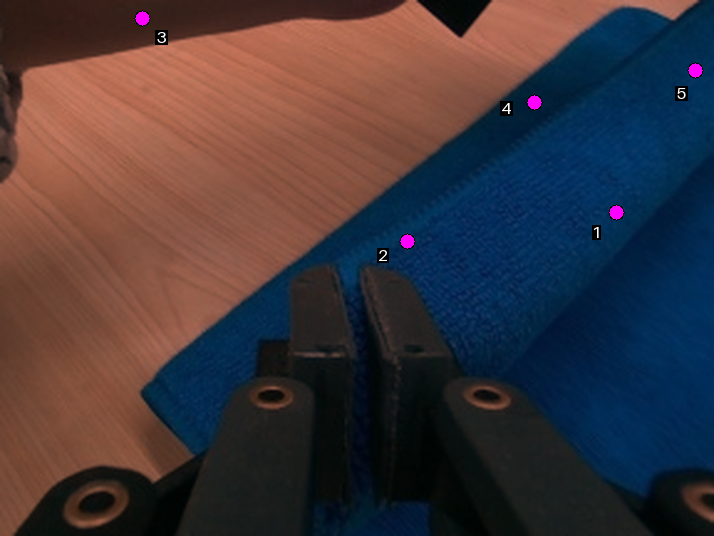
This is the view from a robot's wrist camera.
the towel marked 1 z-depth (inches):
6
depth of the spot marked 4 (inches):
10
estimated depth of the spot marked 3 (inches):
6
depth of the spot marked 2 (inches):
5
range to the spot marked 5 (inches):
8
